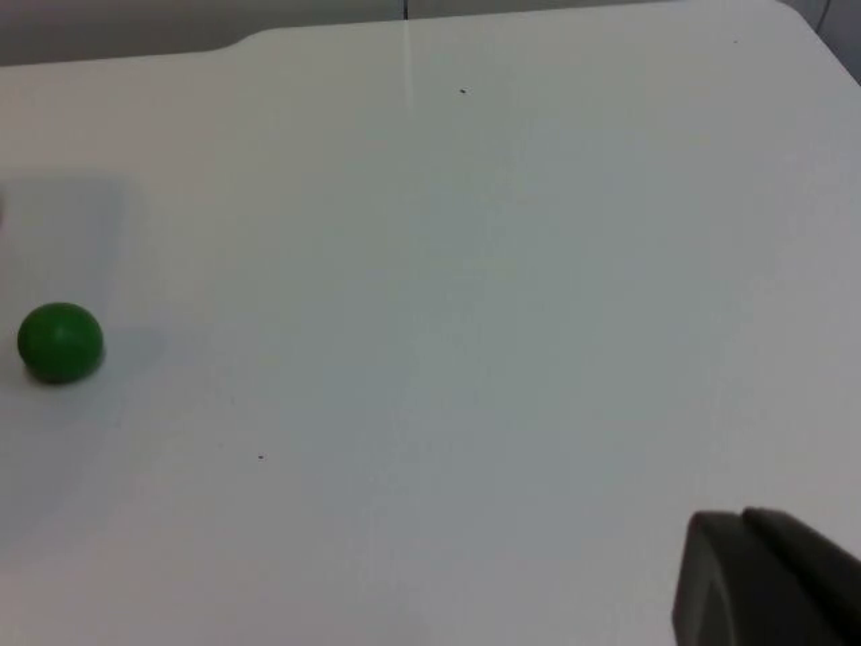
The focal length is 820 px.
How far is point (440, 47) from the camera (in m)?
0.721
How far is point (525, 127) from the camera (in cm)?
64.7
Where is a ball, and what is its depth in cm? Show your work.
Location: (62, 342)
Opposite edges: (59, 302), (59, 384)
Size in pixels = 384 − 302 = 82 px
Real size ≈ 4.7 cm
Distance from the camera = focal length × real size / size in pixels = 820 × 4.7 / 82 = 47.0 cm
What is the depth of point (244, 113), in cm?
65.6
